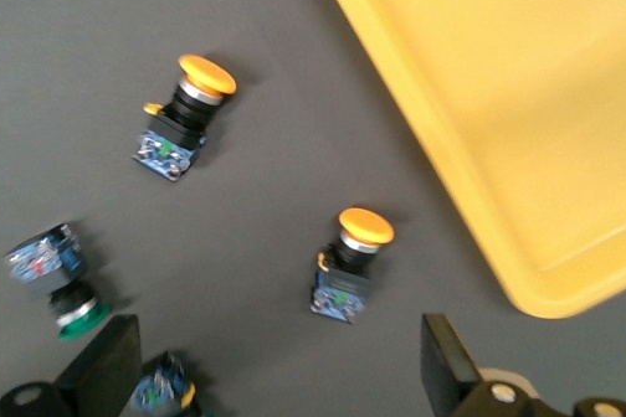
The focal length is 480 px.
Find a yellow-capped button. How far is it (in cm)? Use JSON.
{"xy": [364, 225], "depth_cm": 33.7}
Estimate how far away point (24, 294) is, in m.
0.376
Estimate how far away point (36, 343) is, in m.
0.388
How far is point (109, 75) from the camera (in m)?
0.328
